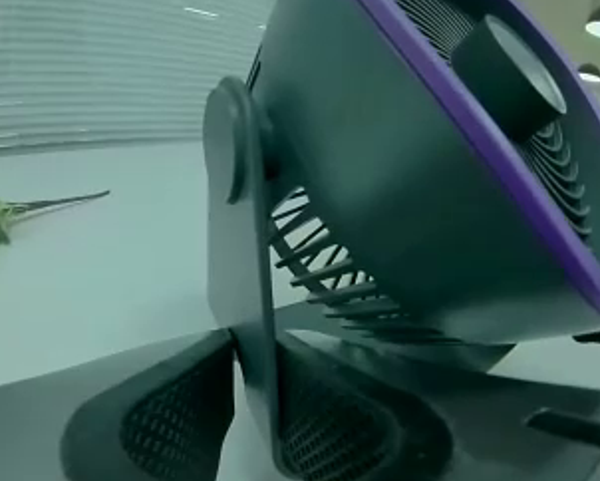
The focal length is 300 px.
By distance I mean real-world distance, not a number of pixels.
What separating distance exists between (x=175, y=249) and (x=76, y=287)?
103 mm

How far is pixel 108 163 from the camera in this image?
1.589 feet

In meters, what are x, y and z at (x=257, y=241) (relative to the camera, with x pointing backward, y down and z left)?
(-0.089, 0.000, 0.013)

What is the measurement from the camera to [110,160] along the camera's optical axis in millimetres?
506

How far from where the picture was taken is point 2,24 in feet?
1.015

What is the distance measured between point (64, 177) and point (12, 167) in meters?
0.126

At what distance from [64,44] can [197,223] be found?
20.75 inches

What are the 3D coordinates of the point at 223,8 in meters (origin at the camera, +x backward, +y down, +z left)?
(-0.632, -0.610, 0.184)

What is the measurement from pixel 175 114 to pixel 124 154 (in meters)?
0.197

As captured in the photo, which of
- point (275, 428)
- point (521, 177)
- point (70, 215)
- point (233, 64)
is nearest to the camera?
point (521, 177)

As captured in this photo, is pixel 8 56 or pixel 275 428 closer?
pixel 275 428

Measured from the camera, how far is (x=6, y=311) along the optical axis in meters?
0.157

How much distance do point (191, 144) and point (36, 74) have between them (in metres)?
0.417

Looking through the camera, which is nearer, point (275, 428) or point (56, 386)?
point (56, 386)

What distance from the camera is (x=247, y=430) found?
155 mm

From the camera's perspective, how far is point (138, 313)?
0.656 ft

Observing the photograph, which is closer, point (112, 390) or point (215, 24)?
point (112, 390)

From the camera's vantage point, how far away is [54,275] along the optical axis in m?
0.206

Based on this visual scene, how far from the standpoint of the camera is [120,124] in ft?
1.934

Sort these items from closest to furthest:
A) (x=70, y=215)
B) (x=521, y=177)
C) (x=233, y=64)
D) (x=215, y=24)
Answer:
(x=521, y=177)
(x=70, y=215)
(x=215, y=24)
(x=233, y=64)

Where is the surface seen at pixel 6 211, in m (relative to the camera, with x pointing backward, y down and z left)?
(-0.219, -0.018, 0.295)

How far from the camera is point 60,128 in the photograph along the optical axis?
1.621 feet

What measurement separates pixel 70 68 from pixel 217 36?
390 millimetres
